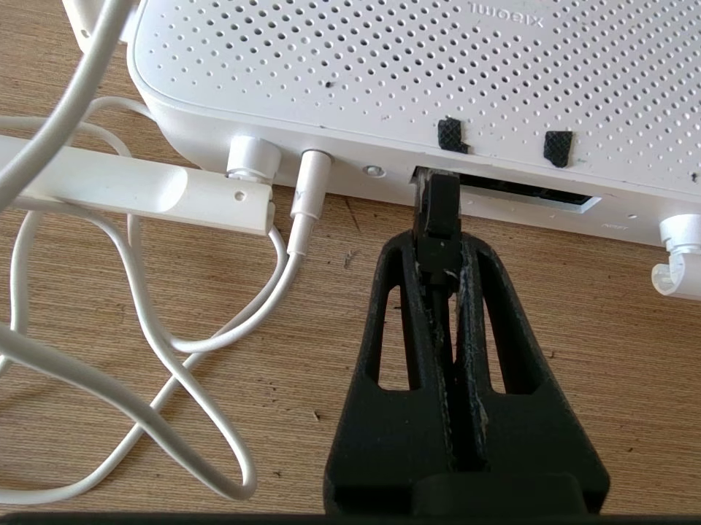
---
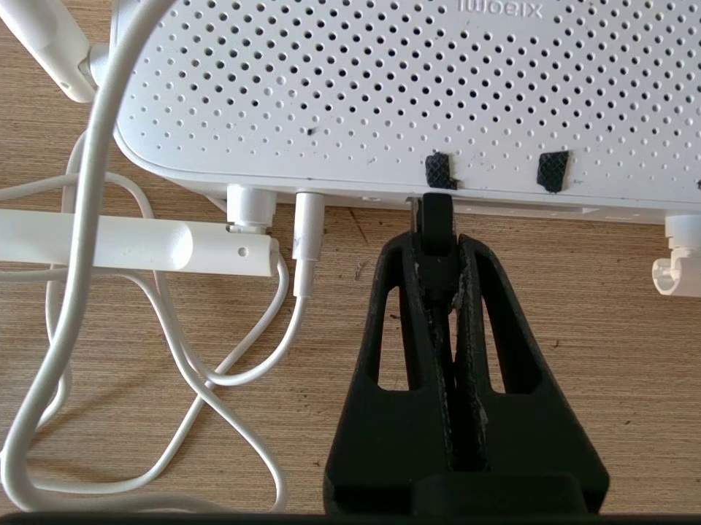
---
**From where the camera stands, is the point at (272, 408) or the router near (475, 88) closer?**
the router near (475, 88)

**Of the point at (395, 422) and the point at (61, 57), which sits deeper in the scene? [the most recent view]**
the point at (61, 57)

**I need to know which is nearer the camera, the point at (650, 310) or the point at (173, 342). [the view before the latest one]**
the point at (173, 342)

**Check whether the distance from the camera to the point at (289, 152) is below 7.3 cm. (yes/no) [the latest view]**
no

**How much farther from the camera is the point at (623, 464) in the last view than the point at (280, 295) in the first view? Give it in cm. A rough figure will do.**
3 cm

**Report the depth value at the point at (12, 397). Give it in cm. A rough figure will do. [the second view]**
17 cm

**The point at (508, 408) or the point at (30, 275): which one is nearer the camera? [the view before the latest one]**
the point at (508, 408)

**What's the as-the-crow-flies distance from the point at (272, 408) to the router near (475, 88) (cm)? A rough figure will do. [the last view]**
12 cm

